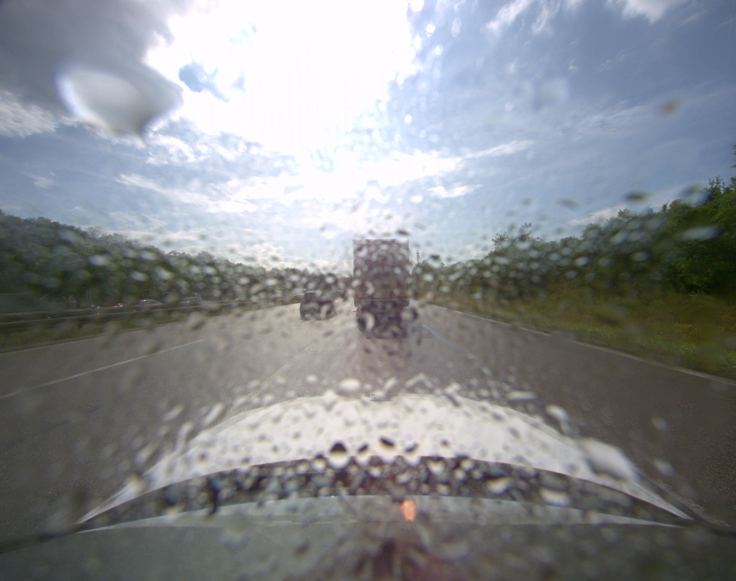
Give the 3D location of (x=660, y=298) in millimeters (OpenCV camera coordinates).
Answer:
(13387, 416, 12852)

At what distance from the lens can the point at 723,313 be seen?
9833mm

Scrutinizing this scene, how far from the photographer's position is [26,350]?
829 centimetres

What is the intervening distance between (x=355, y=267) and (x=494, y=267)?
21971mm

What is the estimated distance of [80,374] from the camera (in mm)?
5124

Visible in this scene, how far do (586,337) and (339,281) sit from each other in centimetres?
906

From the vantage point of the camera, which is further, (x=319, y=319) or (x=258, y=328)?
(x=319, y=319)

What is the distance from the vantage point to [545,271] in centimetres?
2352

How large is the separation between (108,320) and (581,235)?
2769 centimetres

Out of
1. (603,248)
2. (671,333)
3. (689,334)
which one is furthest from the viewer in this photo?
(603,248)

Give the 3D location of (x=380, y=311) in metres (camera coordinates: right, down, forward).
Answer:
(0.32, 1.05, 12.78)

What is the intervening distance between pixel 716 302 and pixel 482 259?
3084 centimetres

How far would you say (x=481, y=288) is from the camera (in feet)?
115

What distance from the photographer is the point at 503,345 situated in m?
7.31

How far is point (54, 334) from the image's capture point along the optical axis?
9055mm

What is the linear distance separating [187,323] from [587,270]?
2328 cm

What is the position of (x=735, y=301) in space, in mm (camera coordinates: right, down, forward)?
(13035, 453, 9914)

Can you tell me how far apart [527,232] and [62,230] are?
316 ft

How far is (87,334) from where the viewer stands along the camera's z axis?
9942mm

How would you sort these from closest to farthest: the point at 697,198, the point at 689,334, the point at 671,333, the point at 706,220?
the point at 671,333, the point at 689,334, the point at 706,220, the point at 697,198

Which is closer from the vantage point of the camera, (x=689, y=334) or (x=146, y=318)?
(x=689, y=334)

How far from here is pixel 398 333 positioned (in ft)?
31.2

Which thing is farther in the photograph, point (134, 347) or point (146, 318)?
point (146, 318)
